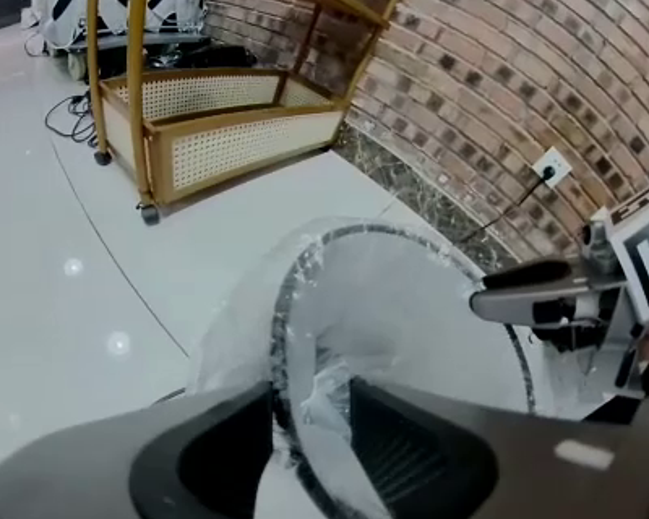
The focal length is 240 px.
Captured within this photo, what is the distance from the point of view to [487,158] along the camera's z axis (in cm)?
63.0

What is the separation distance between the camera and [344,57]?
679 millimetres

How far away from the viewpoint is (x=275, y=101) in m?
0.808

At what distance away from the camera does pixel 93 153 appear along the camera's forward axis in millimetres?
435

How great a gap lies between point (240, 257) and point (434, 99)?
695 mm

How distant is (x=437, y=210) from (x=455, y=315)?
0.680 meters

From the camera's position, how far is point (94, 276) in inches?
11.94

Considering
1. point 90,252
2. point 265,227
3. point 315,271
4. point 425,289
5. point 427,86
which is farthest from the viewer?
point 427,86

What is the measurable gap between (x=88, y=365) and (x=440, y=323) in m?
0.431

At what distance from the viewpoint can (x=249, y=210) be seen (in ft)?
1.719

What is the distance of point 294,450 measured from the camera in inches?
3.40

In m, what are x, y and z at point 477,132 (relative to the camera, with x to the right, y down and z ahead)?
(0.445, -0.367, 0.610)

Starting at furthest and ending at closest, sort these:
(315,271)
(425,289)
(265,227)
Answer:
(265,227) → (425,289) → (315,271)

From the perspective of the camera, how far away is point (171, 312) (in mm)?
332

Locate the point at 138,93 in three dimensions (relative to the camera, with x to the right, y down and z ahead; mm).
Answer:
(-243, -227, 240)

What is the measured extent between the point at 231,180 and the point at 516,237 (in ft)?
2.818

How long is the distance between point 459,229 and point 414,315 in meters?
0.698

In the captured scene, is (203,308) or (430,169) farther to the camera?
(430,169)

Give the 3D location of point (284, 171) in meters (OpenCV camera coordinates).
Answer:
(-0.110, -0.252, 0.668)

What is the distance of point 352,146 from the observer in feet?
2.705

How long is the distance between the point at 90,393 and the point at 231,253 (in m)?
0.321

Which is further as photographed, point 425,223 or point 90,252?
point 425,223

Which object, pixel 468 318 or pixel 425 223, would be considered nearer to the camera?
pixel 468 318
